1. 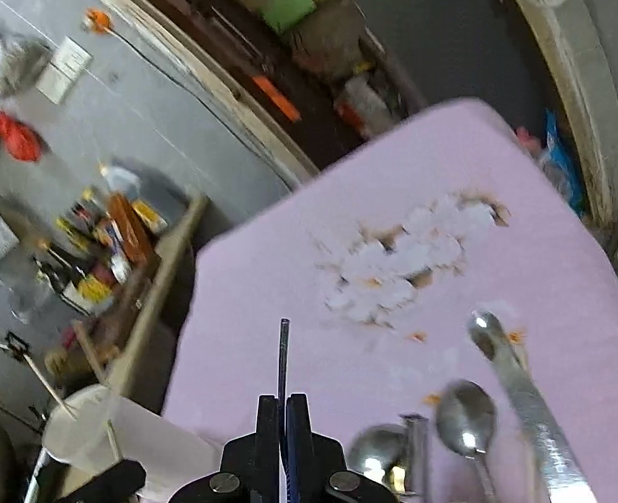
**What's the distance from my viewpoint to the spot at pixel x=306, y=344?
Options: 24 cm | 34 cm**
34 cm

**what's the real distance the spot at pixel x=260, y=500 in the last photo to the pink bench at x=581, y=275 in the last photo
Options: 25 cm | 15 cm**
25 cm

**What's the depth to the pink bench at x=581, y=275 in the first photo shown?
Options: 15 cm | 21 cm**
21 cm

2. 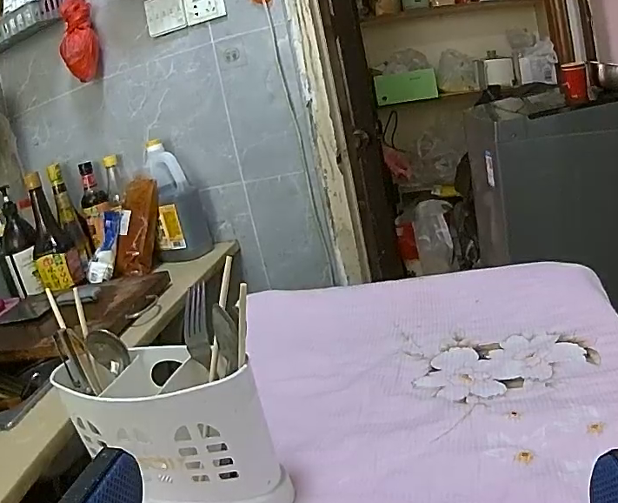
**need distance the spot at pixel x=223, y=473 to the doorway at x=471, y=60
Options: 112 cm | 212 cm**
212 cm

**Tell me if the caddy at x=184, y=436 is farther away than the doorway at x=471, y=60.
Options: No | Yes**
No

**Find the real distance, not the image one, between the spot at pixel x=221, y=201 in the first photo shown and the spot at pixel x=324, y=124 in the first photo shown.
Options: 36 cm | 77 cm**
77 cm

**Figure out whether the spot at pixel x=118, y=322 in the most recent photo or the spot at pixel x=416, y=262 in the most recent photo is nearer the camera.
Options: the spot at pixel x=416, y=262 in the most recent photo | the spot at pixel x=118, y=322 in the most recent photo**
the spot at pixel x=118, y=322 in the most recent photo

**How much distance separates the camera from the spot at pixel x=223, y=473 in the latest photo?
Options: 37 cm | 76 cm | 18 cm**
37 cm

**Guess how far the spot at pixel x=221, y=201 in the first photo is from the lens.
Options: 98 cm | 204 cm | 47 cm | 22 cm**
98 cm

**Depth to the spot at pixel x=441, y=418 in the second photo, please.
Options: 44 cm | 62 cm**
44 cm

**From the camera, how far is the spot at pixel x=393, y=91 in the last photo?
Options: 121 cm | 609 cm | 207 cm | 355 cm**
207 cm

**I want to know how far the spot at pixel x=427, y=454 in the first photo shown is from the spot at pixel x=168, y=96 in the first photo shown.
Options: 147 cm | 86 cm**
86 cm

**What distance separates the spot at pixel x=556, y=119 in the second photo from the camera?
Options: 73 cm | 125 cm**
125 cm

